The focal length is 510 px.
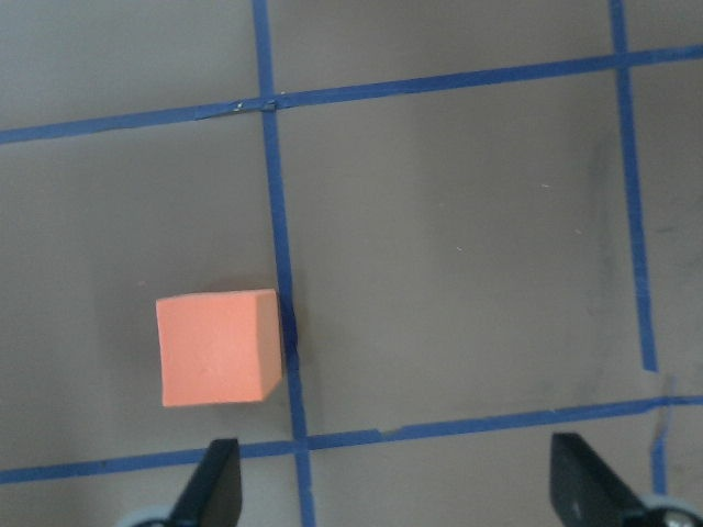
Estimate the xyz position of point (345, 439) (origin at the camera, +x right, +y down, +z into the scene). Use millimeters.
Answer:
(-5, 119, 349)

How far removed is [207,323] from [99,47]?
0.695ft

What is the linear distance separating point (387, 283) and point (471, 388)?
0.301ft

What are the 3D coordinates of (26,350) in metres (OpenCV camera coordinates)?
(-0.226, 0.059, 0.352)

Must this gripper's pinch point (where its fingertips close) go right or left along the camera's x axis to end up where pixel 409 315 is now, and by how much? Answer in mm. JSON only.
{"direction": "right", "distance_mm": 26}

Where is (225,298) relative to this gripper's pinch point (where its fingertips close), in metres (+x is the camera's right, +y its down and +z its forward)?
(-0.084, -0.039, 0.128)

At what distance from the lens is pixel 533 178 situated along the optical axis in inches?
13.62

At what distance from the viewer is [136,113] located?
0.349 meters

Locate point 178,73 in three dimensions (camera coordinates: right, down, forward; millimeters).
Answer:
(-119, -132, 348)

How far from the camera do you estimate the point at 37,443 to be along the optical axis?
352mm

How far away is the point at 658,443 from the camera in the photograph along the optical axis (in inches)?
13.69

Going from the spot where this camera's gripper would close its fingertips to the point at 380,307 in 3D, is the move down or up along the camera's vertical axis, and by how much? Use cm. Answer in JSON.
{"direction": "up", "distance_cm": 2.9}

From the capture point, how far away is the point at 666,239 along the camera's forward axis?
0.346 meters

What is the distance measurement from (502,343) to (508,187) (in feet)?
0.348

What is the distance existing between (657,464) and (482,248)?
0.191 meters

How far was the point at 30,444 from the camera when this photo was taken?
0.353 metres

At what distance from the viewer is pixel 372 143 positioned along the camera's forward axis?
34.7 cm

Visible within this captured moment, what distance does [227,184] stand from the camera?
34.9 cm

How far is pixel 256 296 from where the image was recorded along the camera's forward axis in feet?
0.953

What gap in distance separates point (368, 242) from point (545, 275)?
12.2 centimetres

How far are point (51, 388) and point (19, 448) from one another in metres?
0.048

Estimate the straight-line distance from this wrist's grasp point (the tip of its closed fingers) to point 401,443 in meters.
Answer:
0.201
